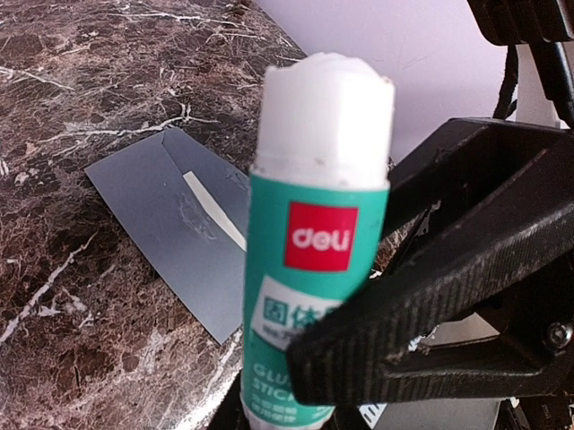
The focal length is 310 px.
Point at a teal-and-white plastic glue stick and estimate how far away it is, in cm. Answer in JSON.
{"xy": [319, 184], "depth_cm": 4.3}
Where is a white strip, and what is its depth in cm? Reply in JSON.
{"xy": [208, 202], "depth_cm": 32.7}
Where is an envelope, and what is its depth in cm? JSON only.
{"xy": [176, 196], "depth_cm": 30.6}
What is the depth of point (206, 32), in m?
0.474
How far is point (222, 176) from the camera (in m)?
0.356
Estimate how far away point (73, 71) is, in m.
0.296
